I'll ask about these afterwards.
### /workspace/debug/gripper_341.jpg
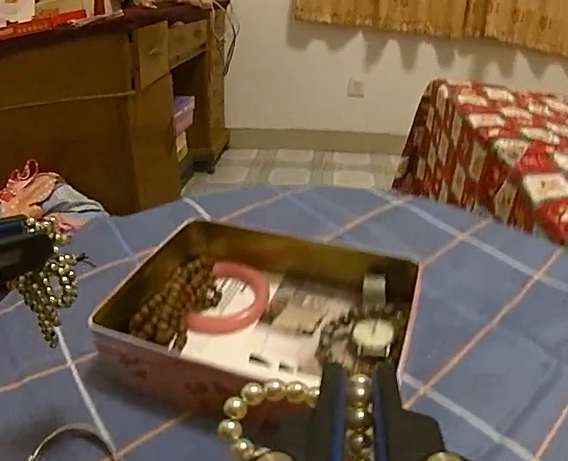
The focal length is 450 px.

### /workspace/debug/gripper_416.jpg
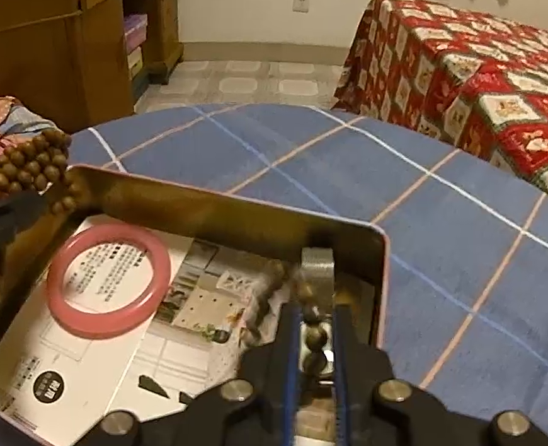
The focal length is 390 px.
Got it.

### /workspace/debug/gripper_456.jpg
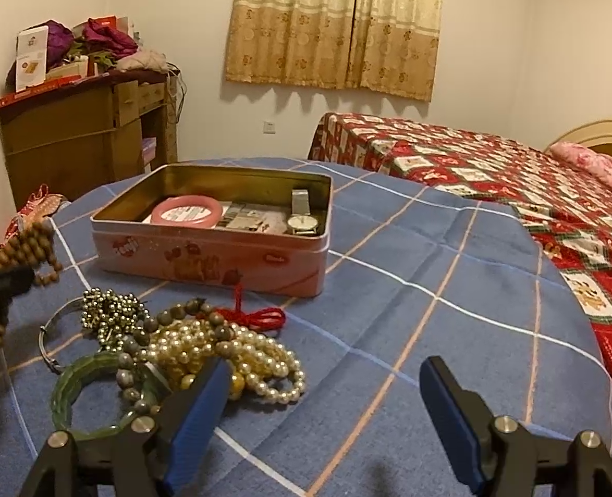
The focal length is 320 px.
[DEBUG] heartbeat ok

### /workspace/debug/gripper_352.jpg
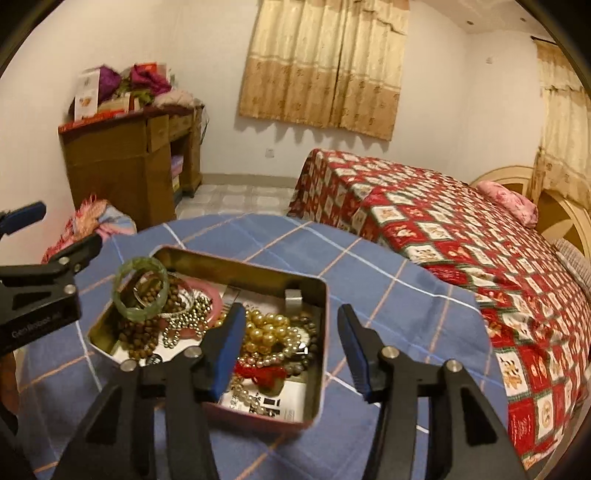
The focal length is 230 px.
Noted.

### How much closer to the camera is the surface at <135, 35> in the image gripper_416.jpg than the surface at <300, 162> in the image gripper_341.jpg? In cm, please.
90.6 centimeters

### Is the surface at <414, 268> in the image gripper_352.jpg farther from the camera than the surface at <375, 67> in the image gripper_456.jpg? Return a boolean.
False

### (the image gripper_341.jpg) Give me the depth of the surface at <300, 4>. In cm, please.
Approx. 199.6 centimeters

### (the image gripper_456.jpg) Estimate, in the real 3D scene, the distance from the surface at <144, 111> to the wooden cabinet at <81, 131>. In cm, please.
Approx. 47.8 centimeters

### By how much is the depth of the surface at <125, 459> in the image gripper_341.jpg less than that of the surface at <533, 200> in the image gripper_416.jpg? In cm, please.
3.5 centimeters

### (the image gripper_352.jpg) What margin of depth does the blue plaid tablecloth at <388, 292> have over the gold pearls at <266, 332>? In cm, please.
Approx. 10.8 centimeters

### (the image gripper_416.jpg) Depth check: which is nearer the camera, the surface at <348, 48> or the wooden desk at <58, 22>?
The wooden desk at <58, 22>

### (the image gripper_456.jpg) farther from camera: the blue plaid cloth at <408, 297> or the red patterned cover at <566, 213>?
The red patterned cover

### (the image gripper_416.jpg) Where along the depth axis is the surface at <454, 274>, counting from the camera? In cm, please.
Approx. 22.9 centimeters

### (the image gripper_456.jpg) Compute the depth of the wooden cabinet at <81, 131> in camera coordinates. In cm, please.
Approx. 93.2 centimeters

